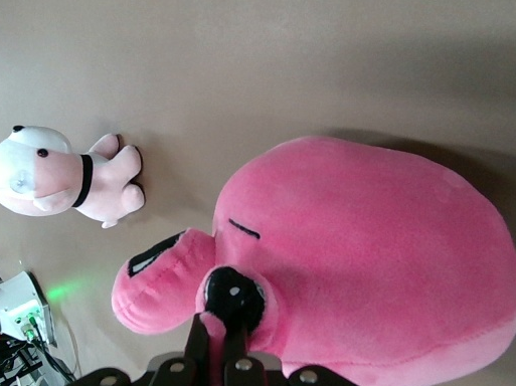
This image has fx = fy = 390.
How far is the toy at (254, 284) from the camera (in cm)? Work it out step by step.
Actual size ~ 19.4 cm
Opposite edges: (114, 311), (510, 235)
Apparent size = sqrt((510 - 114)**2 + (311 - 235)**2) = 403 px
Depth = focal length * actual size / apparent size = 390 * 19.4 / 403 = 18.8 cm
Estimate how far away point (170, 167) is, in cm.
49.3
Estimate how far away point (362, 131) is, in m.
0.296
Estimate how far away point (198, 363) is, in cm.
12.5
